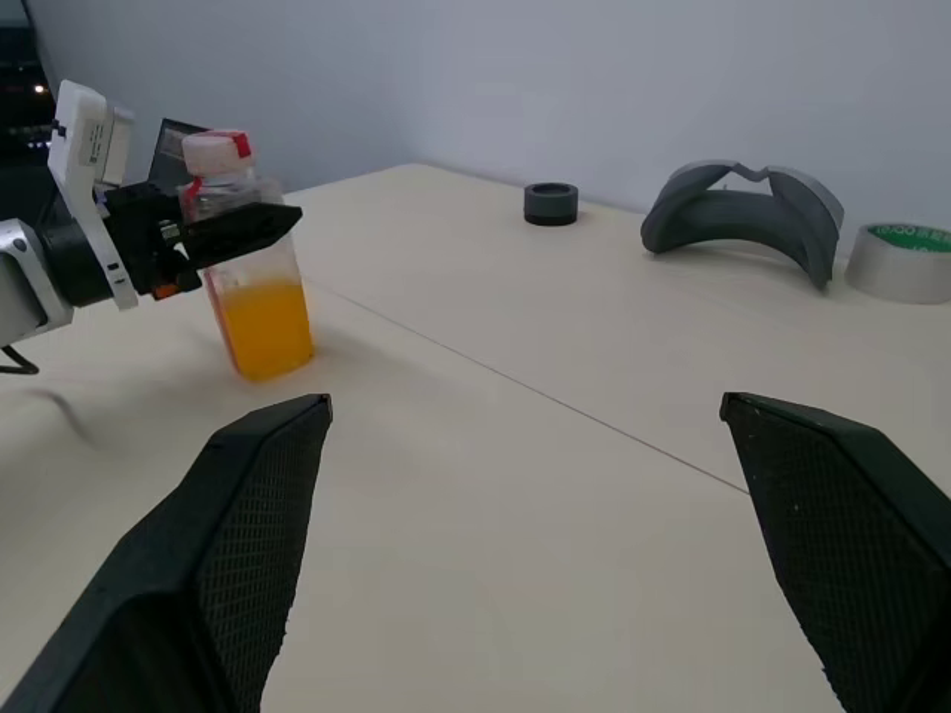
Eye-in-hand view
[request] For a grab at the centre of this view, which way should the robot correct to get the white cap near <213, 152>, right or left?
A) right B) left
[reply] B)
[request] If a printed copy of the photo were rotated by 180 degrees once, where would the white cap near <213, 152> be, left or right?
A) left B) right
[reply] B)
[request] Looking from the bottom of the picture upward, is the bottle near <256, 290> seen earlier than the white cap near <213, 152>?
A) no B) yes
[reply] B)
